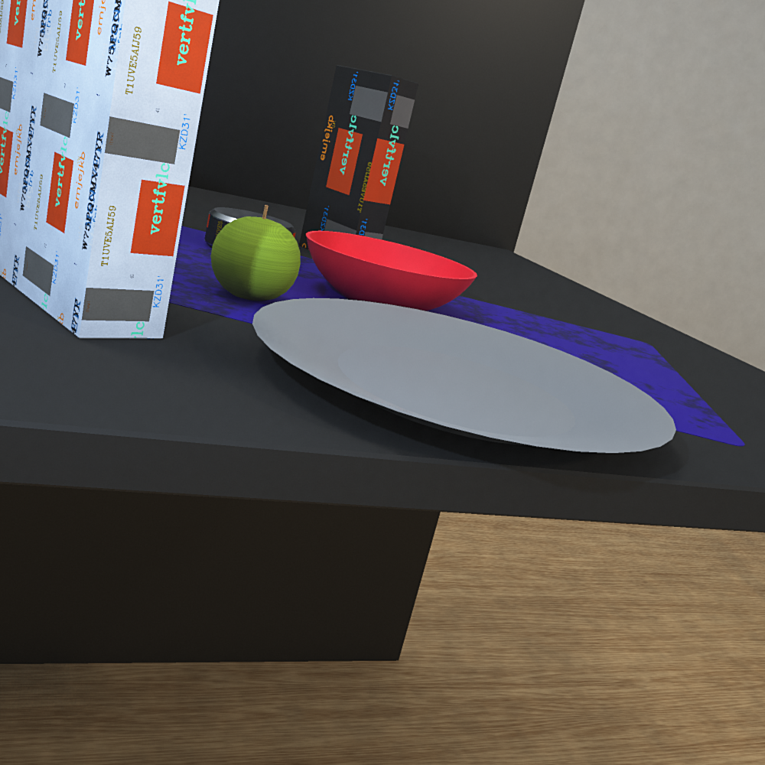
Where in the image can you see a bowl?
(384,278)

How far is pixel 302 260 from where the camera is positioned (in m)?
0.872

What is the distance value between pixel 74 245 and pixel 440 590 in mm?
1619

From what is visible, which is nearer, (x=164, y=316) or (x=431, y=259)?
(x=164, y=316)

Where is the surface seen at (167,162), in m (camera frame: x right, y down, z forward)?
(-0.118, -0.121, 0.469)

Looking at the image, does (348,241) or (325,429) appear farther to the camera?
(348,241)

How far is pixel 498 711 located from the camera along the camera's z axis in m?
1.589

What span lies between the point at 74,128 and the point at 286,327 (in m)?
0.167

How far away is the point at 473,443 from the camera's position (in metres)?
0.465

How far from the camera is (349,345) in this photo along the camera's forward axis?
57.7 centimetres

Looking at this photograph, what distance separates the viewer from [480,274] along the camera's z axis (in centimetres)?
108.3

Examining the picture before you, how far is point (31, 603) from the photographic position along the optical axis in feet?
4.528

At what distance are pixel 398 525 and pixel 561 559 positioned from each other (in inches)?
34.04

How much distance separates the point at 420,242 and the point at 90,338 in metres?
0.821

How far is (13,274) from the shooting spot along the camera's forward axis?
0.538 m

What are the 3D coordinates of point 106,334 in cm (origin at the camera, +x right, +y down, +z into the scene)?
(-15.6, -2.7, 48.3)

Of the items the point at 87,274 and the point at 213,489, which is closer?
the point at 213,489

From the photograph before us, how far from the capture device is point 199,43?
1.495 feet
